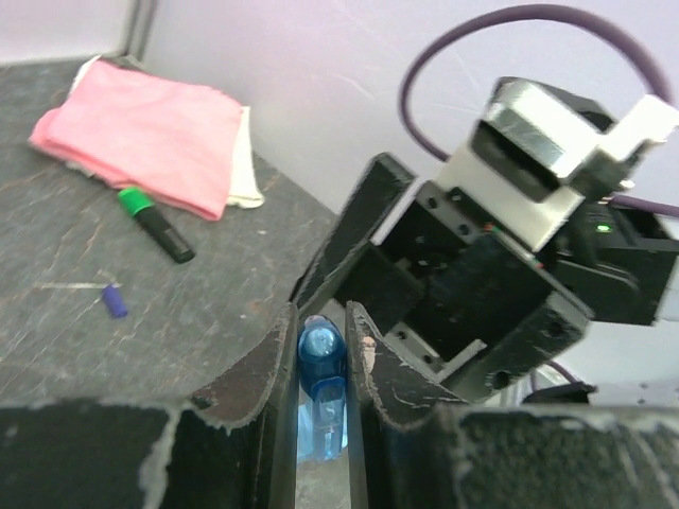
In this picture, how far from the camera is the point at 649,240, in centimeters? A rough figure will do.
27 centimeters

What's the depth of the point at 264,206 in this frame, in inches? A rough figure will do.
25 inches

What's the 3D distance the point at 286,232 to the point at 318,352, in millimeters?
486 millimeters

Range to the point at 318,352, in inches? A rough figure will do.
5 inches

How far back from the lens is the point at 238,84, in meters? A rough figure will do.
0.72 meters

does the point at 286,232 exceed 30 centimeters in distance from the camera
yes

